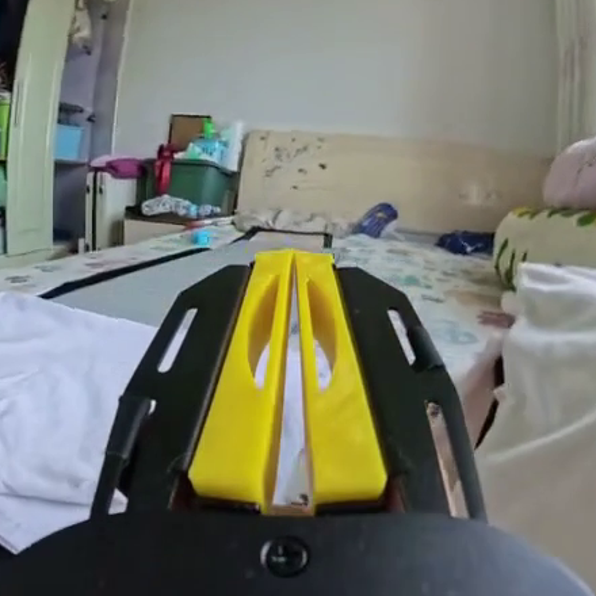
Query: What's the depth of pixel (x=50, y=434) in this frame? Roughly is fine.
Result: 0.4 m
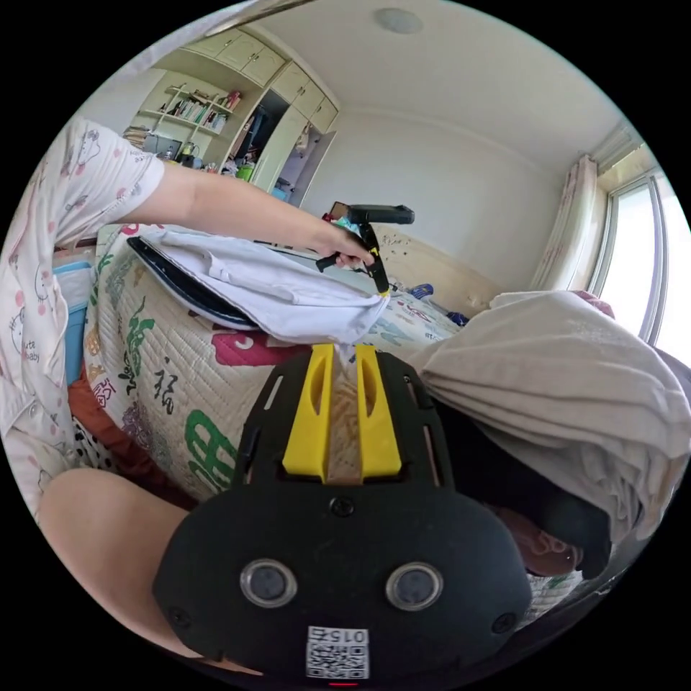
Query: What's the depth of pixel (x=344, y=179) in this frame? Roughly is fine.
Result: 3.0 m
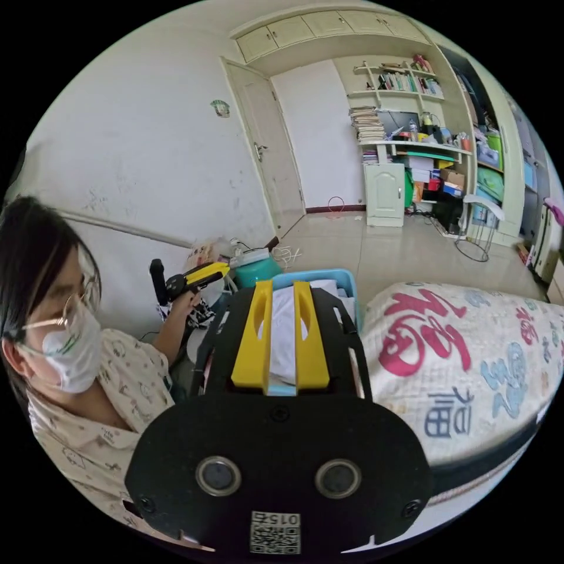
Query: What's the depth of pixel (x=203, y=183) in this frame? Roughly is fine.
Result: 1.3 m
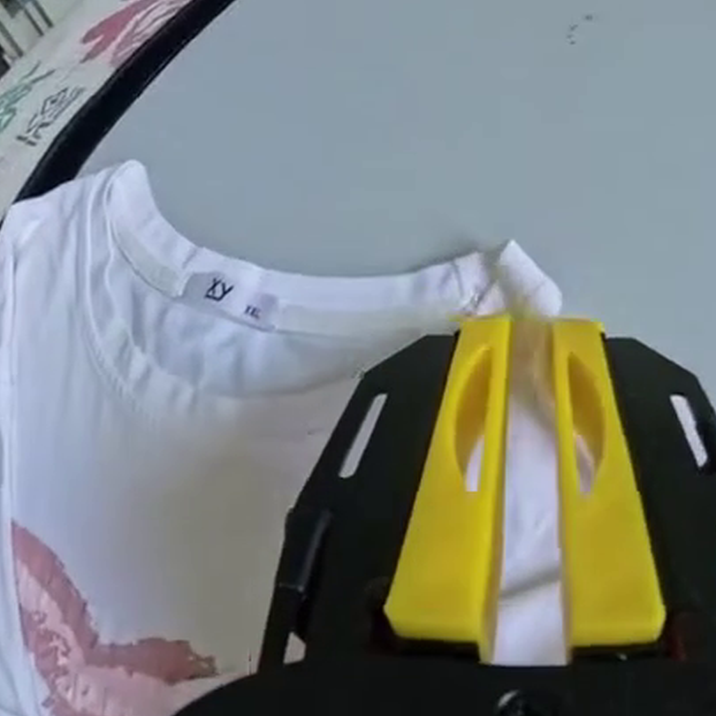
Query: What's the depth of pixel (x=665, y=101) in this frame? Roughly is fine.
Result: 0.3 m
